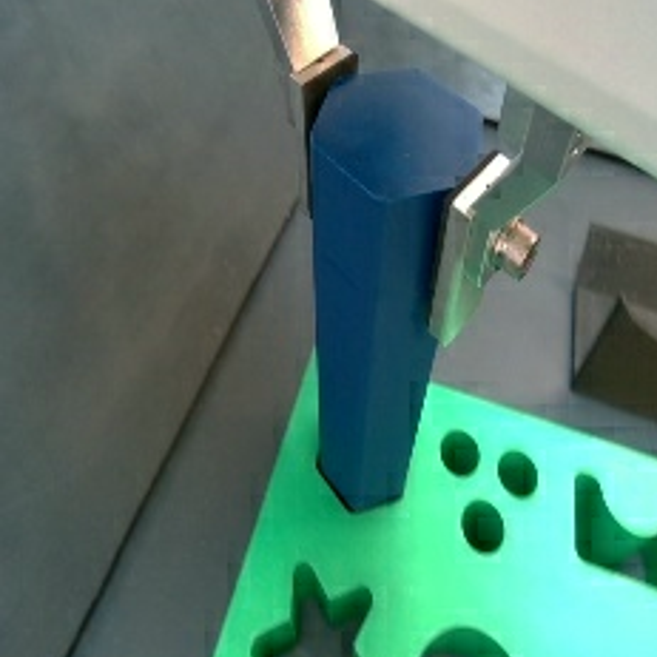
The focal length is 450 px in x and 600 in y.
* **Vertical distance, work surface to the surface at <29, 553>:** 3.7cm.
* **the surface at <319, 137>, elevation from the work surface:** 19.4cm.
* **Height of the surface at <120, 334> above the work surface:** 5.0cm.
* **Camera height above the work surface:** 26.8cm.
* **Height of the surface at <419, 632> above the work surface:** 5.0cm.
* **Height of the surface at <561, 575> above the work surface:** 5.1cm.
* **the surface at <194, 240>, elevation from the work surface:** 4.4cm.
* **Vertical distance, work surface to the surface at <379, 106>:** 19.3cm.
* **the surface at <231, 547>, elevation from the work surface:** 0.0cm.
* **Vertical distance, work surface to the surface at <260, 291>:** 0.0cm.
